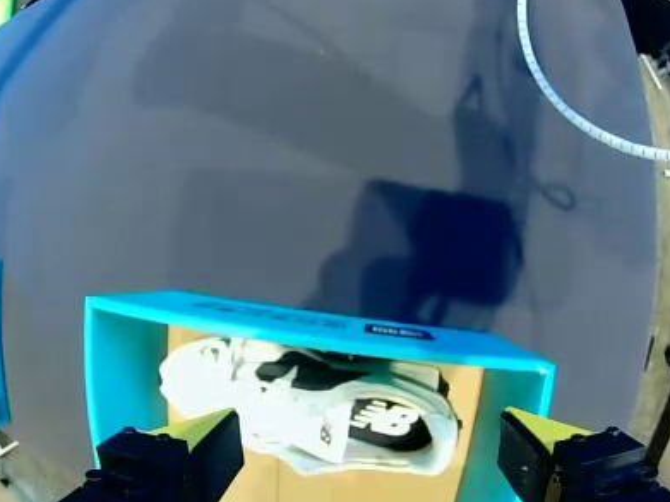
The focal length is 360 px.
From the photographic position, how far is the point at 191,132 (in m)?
0.407

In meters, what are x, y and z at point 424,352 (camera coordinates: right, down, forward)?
(0.057, 0.065, 0.223)

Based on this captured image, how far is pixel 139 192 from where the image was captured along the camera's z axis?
1.340 ft

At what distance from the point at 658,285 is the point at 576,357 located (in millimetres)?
1230

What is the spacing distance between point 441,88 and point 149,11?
1.585ft

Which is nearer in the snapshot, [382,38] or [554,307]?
[554,307]

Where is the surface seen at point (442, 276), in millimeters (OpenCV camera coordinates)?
(111, 26, 361)

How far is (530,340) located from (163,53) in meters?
0.606

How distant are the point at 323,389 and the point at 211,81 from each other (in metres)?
0.386

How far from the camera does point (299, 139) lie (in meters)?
0.390

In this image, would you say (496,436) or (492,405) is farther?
(492,405)

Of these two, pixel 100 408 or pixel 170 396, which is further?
pixel 170 396

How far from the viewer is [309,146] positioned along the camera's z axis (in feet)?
1.273

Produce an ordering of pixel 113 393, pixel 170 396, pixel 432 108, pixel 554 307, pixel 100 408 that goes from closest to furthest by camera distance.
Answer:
pixel 100 408 → pixel 113 393 → pixel 170 396 → pixel 554 307 → pixel 432 108

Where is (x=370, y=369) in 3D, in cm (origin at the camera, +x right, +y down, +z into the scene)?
(3.1, 10.5, 31.1)

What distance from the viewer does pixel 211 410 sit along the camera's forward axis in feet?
0.986

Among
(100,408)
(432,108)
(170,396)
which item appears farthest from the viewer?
(432,108)

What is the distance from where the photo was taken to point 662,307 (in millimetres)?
1013

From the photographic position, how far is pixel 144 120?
418mm

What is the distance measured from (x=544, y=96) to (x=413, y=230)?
24.4 centimetres

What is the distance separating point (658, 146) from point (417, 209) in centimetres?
154.6

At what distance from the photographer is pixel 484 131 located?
369 mm

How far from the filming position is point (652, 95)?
3.550 feet
